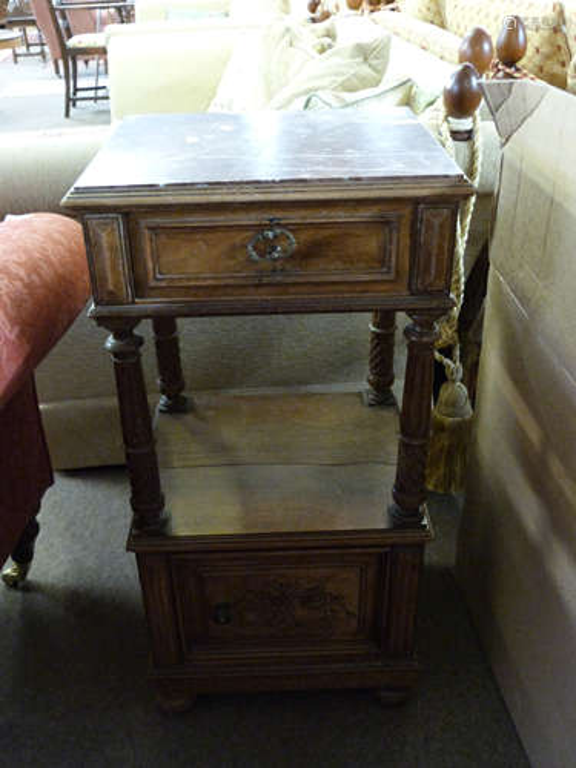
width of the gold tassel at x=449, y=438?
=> approximately 0.07 meters
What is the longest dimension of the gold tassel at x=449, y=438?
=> approximately 0.22 meters
